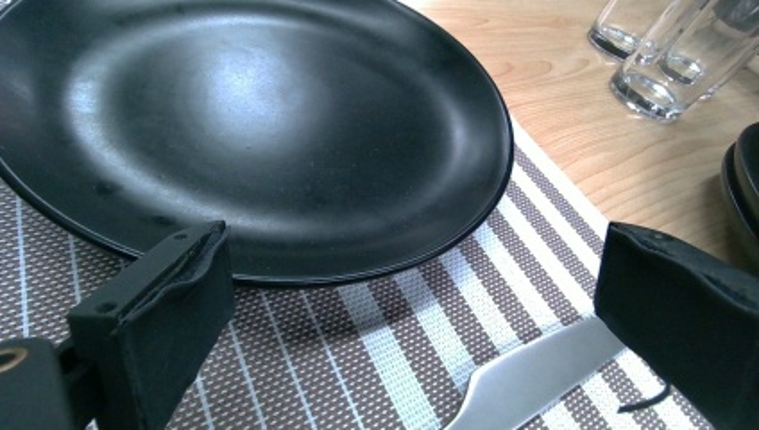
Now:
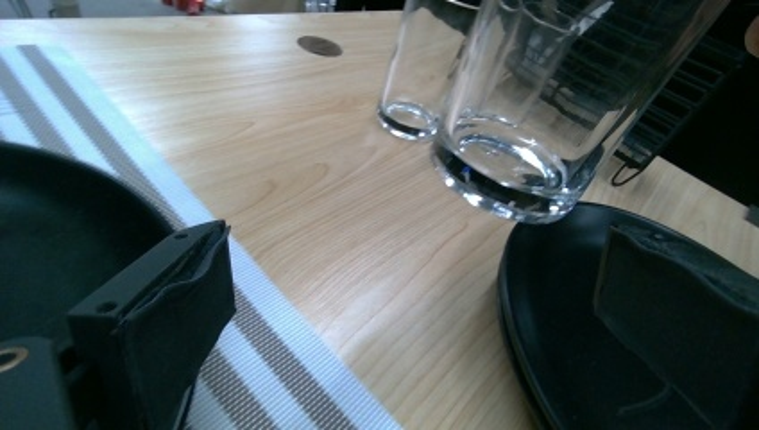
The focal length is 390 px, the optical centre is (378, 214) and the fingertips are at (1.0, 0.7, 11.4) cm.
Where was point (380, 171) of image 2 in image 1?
[594, 78]
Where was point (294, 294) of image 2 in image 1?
[538, 140]
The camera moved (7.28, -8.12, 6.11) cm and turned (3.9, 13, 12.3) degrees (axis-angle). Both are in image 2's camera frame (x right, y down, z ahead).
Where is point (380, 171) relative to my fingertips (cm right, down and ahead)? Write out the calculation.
Match in image 1: (594, 78)
Lens distortion: small
With the camera's turn undone = (594, 78) rotated by (-3.9, -13, -12.3) degrees = (460, 88)
Parallax in y = 88 - 171 = -83 px
Pixels from centre = 88 - 214 = -126 px
Depth = (focal length * move down - pixels from centre * move ahead) / parallax = (390 * (-8.12) - (-126) * 6.11) / (-83) = (-3166.8 - (-769.86)) / (-83) = -2396.94 / (-83) = 28.9 cm
Right of the camera = (x - centre x) * depth / focal length = (380 - 378) * 28.9 / 390 = 0.1 cm
Down from the camera = (y - centre y) * depth / focal length = (171 - 214) * 28.9 / 390 = -3.2 cm
Offset = (right, down, depth) - fingertips = (0.1, -3.2, 28.9) - (1.0, 0.7, 11.4) = (-0.9, -3.9, 17.5) cm
Would the fingertips close on that exact spot? no
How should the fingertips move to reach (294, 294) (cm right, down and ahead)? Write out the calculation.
Match in image 1: (538, 140)
Lens distortion: small
With the camera's turn undone = (538, 140) rotated by (-3.9, -13, -12.3) degrees = (426, 150)
Parallax in y = 150 - 294 = -144 px
Pixels from centre = 150 - 214 = -64 px
Depth = (focal length * move down - pixels from centre * move ahead) / parallax = (390 * (-8.12) - (-64) * 6.11) / (-144) = (-3166.8 - (-391.04)) / (-144) = -2775.76 / (-144) = 19.3 cm
Right of the camera = (x - centre x) * depth / focal length = (294 - 378) * 19.3 / 390 = -4.2 cm
Down from the camera = (y - centre y) * depth / focal length = (294 - 214) * 19.3 / 390 = 4.0 cm
Offset = (right, down, depth) - fingertips = (-4.2, 4.0, 19.3) - (1.0, 0.7, 11.4) = (-5.2, 3.3, 7.9) cm
Would the fingertips close on that exact spot? no
